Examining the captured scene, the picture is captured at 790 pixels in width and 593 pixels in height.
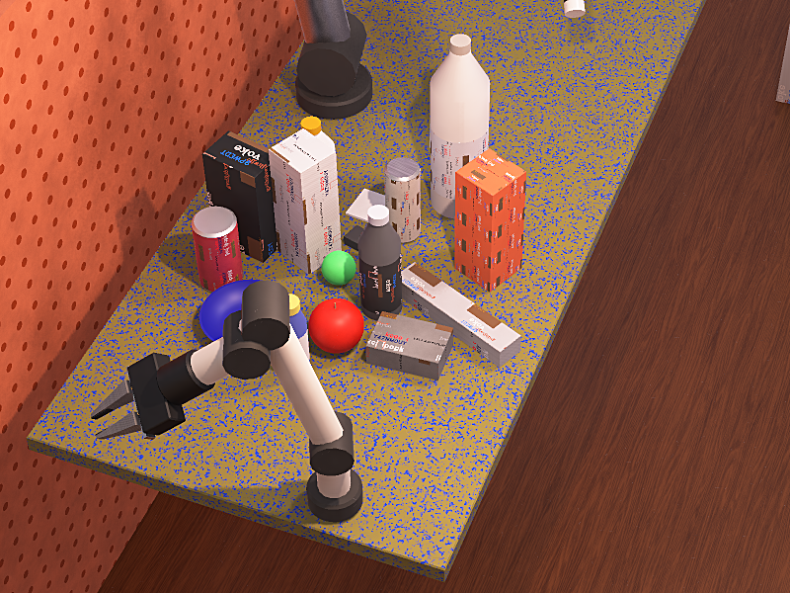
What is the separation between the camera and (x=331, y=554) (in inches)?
129.88

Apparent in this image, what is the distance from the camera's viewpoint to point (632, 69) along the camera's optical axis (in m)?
2.903

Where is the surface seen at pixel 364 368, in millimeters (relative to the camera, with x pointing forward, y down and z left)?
(2447, 102, 43)

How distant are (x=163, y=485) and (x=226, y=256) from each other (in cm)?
36.8

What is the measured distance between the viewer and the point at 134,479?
2340 mm

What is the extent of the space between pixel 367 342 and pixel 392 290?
9.2 centimetres

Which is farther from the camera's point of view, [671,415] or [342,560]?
[671,415]

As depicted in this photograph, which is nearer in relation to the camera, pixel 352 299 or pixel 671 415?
pixel 352 299

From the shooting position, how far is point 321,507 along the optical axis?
2239 millimetres

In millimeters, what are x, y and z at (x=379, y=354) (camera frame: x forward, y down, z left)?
(2429, 82, 22)

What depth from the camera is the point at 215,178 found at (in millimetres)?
2530

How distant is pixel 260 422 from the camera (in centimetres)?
238.1

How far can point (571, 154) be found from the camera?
2.756 m

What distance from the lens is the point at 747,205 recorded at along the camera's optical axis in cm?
395.5

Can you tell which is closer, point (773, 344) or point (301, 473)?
point (301, 473)

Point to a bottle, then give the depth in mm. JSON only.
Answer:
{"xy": [379, 265], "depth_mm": 2427}

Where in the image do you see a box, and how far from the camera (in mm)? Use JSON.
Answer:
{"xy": [489, 219], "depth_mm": 2444}

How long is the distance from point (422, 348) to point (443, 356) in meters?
0.034

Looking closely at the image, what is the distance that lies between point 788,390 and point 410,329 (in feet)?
4.528
